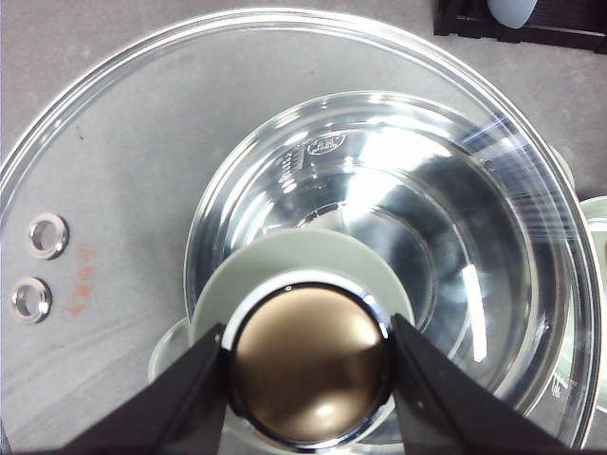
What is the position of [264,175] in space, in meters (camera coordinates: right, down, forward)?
(-0.035, -0.034, 0.290)

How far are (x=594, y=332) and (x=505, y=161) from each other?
7.8 centimetres

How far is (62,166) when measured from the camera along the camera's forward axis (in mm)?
414

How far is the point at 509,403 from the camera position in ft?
0.645

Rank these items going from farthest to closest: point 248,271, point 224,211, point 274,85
point 274,85
point 224,211
point 248,271

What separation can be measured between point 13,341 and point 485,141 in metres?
0.412

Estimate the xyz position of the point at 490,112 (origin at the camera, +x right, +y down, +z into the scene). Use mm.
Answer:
(71, -47, 176)

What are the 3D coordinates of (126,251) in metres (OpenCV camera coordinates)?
(-0.175, 0.023, 0.401)

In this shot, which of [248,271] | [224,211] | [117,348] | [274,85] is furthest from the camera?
[274,85]

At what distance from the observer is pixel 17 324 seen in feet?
1.251

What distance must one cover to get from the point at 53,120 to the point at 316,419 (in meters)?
0.132

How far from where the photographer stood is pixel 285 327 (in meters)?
0.108

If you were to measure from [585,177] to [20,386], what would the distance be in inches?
22.45

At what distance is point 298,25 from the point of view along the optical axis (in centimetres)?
16.1

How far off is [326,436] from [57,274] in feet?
1.217

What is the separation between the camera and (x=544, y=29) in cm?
45.9

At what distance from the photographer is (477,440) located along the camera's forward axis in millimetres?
70

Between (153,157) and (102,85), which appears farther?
(153,157)

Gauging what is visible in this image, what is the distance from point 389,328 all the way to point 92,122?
41.5cm

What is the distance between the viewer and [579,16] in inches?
18.86

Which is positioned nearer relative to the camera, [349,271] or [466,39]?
[349,271]

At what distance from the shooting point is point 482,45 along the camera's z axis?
18.60 inches
